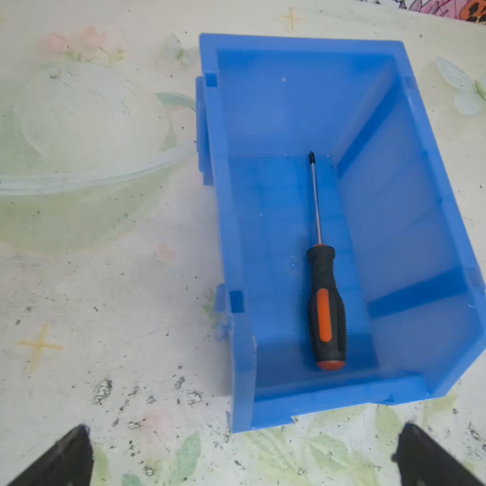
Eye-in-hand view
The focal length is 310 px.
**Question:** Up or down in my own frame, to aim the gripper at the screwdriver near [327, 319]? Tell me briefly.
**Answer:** You'd move down.

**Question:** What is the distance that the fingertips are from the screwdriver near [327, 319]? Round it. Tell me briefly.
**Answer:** Roughly 7 inches.

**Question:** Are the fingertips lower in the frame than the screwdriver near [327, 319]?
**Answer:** Yes.

